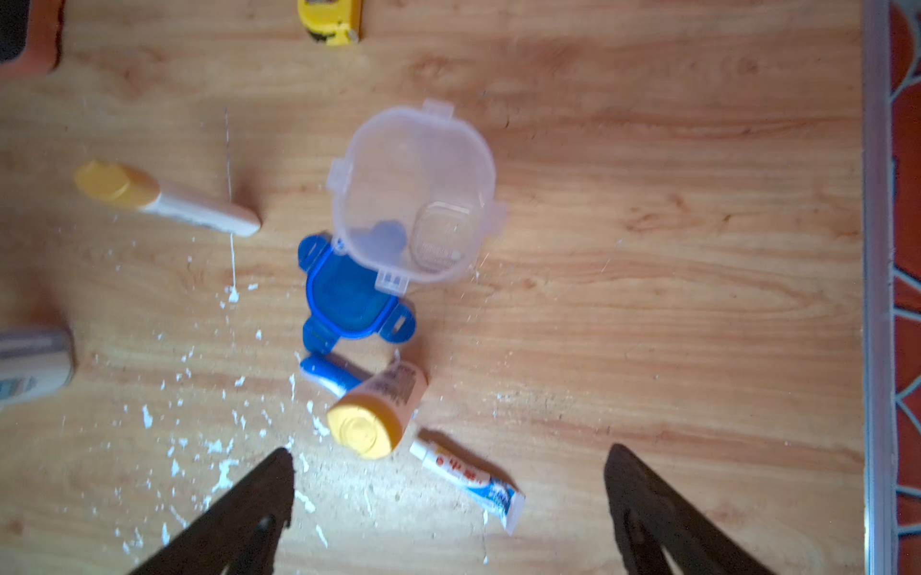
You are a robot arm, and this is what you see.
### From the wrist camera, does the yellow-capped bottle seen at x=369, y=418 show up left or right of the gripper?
Left

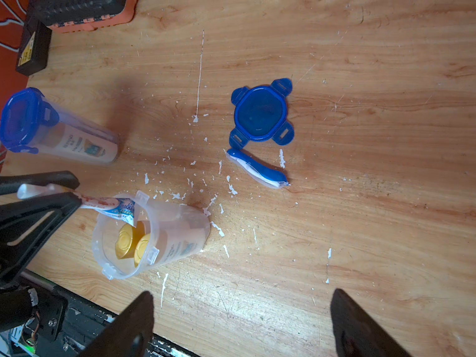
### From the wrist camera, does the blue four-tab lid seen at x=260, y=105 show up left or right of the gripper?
Right

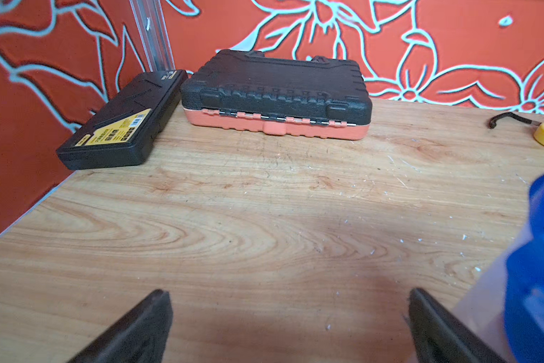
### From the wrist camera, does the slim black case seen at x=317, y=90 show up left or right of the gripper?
Right

